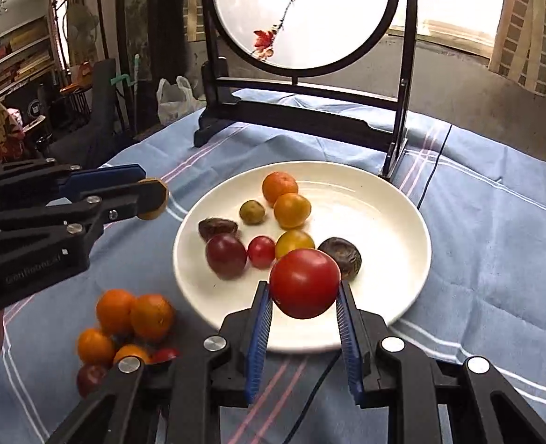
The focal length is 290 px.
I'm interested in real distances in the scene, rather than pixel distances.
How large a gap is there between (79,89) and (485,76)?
10.572 feet

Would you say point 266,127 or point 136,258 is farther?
point 266,127

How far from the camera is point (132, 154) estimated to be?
49.2cm

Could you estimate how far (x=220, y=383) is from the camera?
0.218 feet

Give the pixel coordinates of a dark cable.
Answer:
(432,174)

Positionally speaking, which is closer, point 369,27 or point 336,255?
point 336,255

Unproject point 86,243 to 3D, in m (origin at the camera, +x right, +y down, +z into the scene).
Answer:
(-0.074, 0.008, 0.096)

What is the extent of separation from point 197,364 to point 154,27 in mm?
1660

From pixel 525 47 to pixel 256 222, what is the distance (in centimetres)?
86.3

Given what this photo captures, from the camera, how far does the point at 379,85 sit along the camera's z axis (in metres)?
0.962

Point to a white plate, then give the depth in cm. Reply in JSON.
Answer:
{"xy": [392, 217], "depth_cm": 30.0}

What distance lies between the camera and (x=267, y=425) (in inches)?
6.95

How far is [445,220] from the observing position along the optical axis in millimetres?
313

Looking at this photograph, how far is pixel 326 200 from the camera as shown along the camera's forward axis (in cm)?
34.6

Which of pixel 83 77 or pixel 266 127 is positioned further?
pixel 83 77

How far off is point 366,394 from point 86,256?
0.106m

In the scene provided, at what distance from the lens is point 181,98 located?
46.81 inches

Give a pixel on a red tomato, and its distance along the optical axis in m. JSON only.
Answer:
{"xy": [305, 289], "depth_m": 0.111}

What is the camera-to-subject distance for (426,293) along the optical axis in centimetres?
24.4

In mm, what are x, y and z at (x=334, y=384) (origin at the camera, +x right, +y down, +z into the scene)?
(44, 124, 190)
